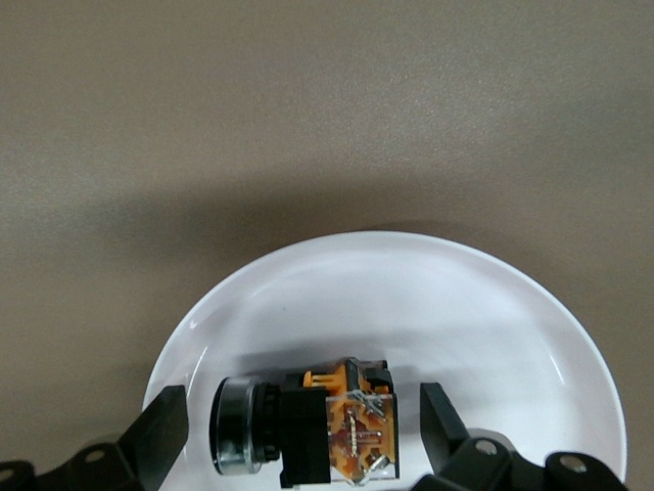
Q: What distance lies between the white plate at 455,317 and the tips of the gripper?
A: ~6.9 centimeters
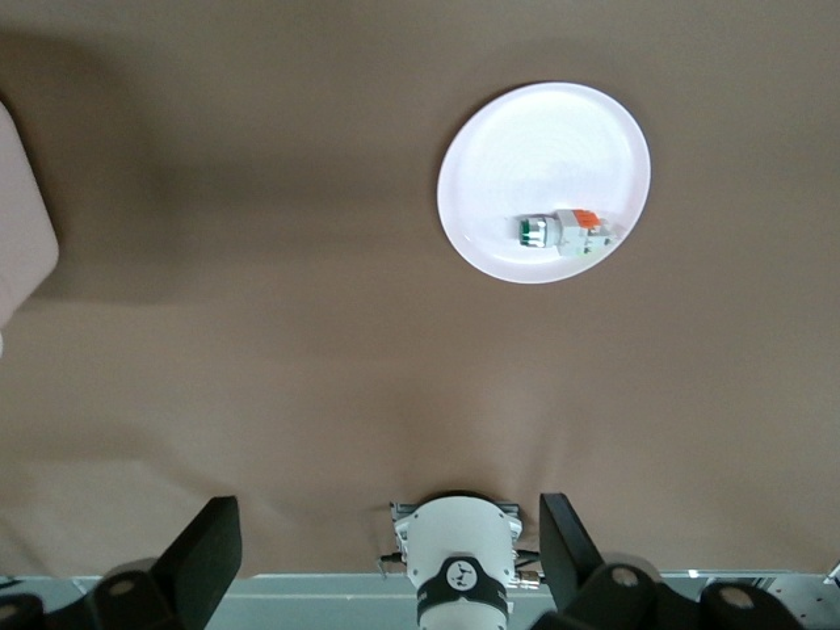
Q: What distance lies between the plate at 549,147 and the tips of the gripper?
A: ~36.1 centimeters
